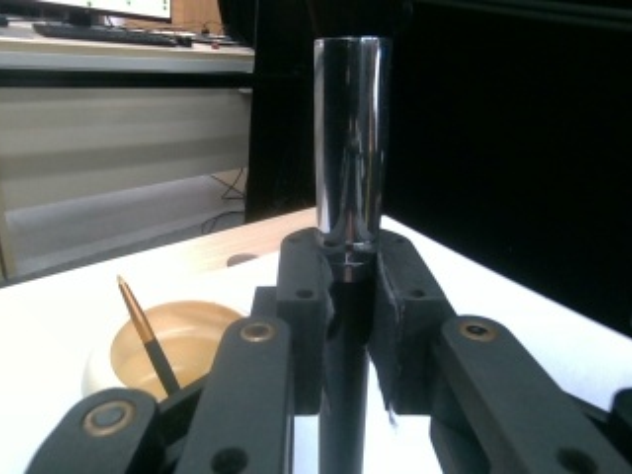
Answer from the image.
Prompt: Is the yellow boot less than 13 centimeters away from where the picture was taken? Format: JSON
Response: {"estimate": null}

Prompt: What is the distance between the camera and the spot at pixel column 12, row 249? Use cm. Roughly is fine. Format: JSON
Response: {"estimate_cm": 135}

Prompt: Judging by depth only, is the spot at pixel column 119, row 210 nearer to the viewer than the spot at pixel column 168, row 322? Format: JSON
Response: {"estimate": false}

Prompt: How far is the thin gold-tipped black stick from where the picture was taken? Use cm. Roughly is fine. Format: JSON
Response: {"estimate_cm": 23}

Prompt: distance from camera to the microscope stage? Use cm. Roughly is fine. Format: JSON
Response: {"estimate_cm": null}

